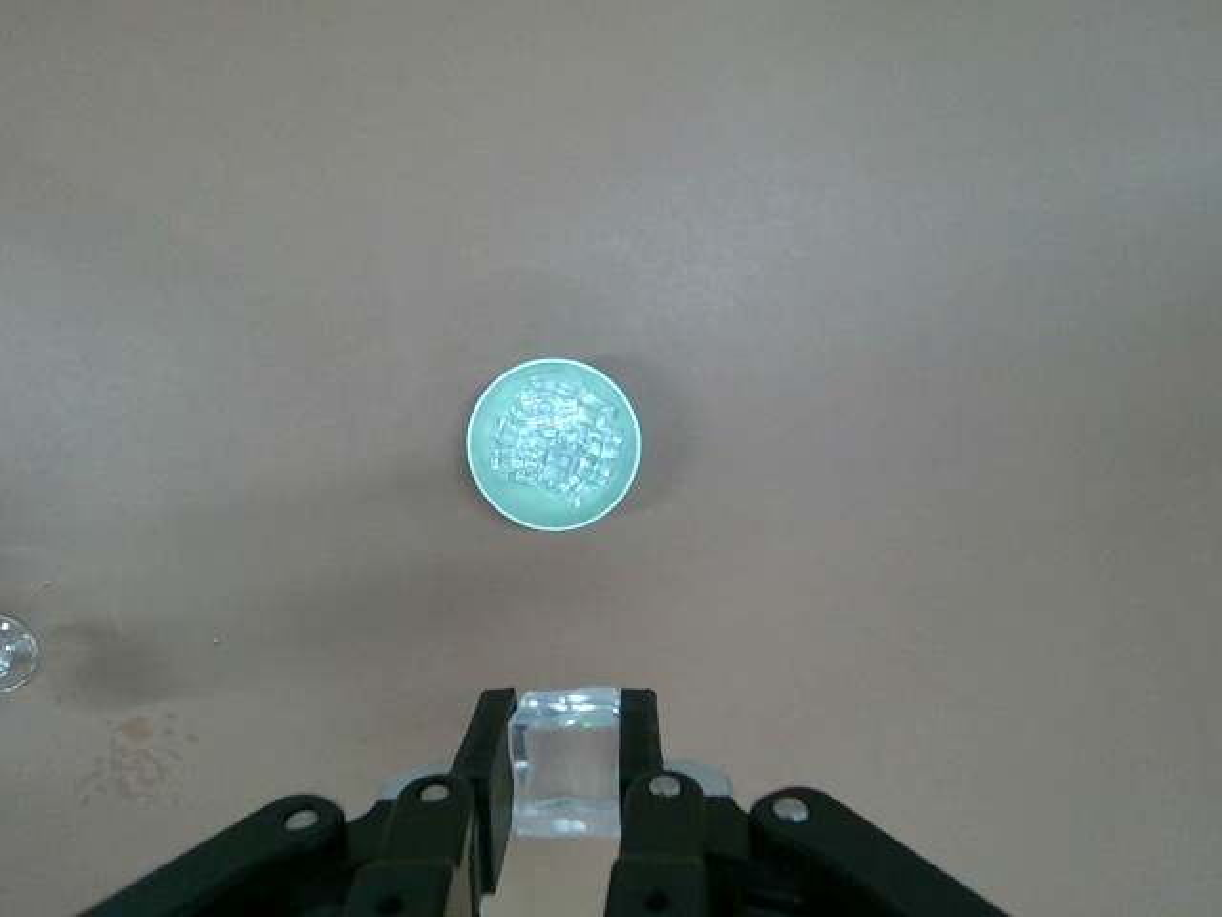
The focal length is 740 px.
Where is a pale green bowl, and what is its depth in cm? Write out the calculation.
Location: (531, 507)
Edges: (493, 383), (614, 505)
Size in the image = √((614 − 493)² + (505 − 383)²) = 172 px
Actual size ≈ 13.4 cm
Depth = focal length × actual size / size in the image = 740 × 13.4 / 172 = 57.7 cm
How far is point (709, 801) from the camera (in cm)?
11.8
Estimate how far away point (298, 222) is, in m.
0.59
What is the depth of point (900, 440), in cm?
62.6
